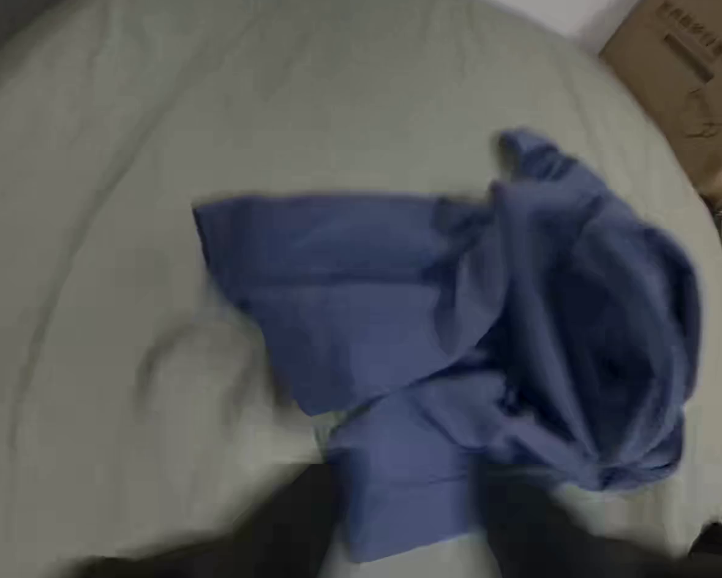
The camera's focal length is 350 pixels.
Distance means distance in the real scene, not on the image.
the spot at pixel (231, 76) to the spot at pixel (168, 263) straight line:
20.9 centimetres.
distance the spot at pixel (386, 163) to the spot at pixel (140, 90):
25.3 centimetres.
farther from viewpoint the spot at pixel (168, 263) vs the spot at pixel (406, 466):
The spot at pixel (168, 263).
